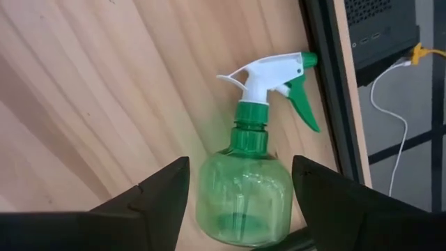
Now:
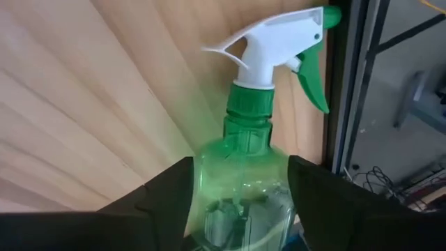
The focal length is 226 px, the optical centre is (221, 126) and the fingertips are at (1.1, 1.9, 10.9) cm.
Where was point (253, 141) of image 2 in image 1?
[250, 141]
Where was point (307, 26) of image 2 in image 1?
[291, 64]
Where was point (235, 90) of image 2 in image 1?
[239, 105]
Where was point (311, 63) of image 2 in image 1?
[298, 90]
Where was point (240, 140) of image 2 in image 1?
[240, 140]
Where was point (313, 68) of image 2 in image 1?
[301, 94]
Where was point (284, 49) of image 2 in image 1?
[274, 78]
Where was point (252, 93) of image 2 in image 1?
[250, 105]
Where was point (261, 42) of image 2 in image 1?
[256, 72]
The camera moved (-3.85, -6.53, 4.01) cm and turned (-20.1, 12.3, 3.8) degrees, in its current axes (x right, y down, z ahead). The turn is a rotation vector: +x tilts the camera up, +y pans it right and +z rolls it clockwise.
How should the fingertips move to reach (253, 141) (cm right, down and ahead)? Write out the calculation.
In image 1: (250, 141)
Lens distortion: small
Without the rotation = (250, 141) rotated by (20.1, -12.3, -3.8) degrees = (199, 59)
Shift in y = 59 − 141 = -82 px
Pixels from centre = 59 − 126 = -67 px
Depth = (focal length × move down − pixels from centre × move ahead) ÷ shift = (226 × (-6.53) − (-67) × 4.01) ÷ (-82) = (-1475.78 − (-268.67)) ÷ (-82) = -1207.11 ÷ (-82) = 14.7 cm
Right of the camera = (x − centre x) × depth ÷ focal length = (253 − 221) × 14.7 ÷ 226 = 2.1 cm
Down from the camera = (y − centre y) × depth ÷ focal length = (141 − 126) × 14.7 ÷ 226 = 1.0 cm
From the fingertips = (right, down, depth) − fingertips = (2.1, 1.0, 14.7) − (1.1, 1.9, 10.9) = (1.0, -0.9, 3.8) cm
Would closing now pinch that exact spot? no
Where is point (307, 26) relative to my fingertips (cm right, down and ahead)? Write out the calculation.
In image 1: (291, 64)
Lens distortion: small
Without the rotation = (291, 64) rotated by (20.1, -12.3, -3.8) degrees = (240, -33)
Shift in x = 240 − 307 = -67 px
Pixels from centre = 240 − 221 = 19 px
Depth = (focal length × move right − pixels from centre × move ahead) ÷ shift = (226 × (-3.85) − 19 × 4.01) ÷ (-67) = (-870.1 − 76.19) ÷ (-67) = -946.29 ÷ (-67) = 14.1 cm
Right of the camera = (x − centre x) × depth ÷ focal length = (307 − 221) × 14.1 ÷ 226 = 5.4 cm
Down from the camera = (y − centre y) × depth ÷ focal length = (26 − 126) × 14.1 ÷ 226 = -6.2 cm
From the fingertips = (right, down, depth) − fingertips = (5.4, -6.2, 14.1) − (1.1, 1.9, 10.9) = (4.3, -8.1, 3.2) cm
Would closing now pinch that exact spot? no
